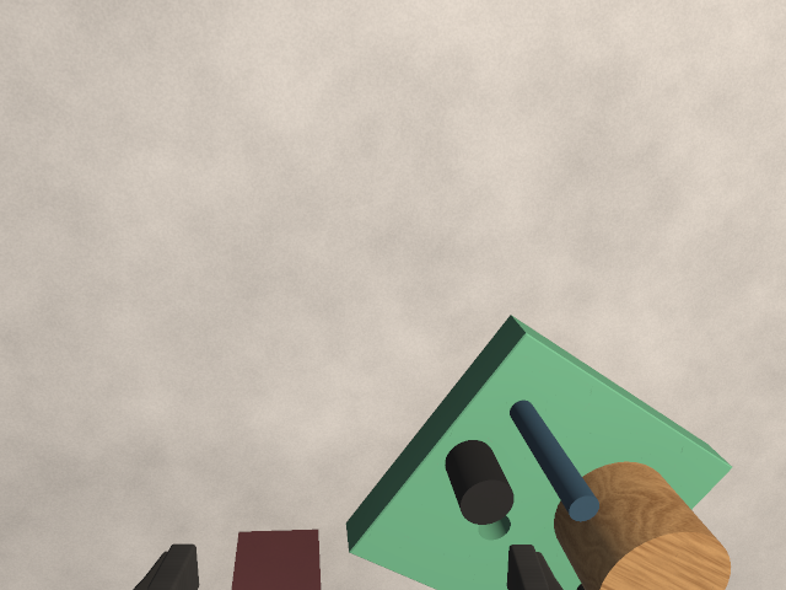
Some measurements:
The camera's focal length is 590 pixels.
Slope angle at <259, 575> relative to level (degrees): 90 degrees
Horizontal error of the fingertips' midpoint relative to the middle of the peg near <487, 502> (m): 0.058 meters
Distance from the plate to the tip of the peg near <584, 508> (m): 0.051 meters
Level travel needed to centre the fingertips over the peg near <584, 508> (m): 0.068 meters
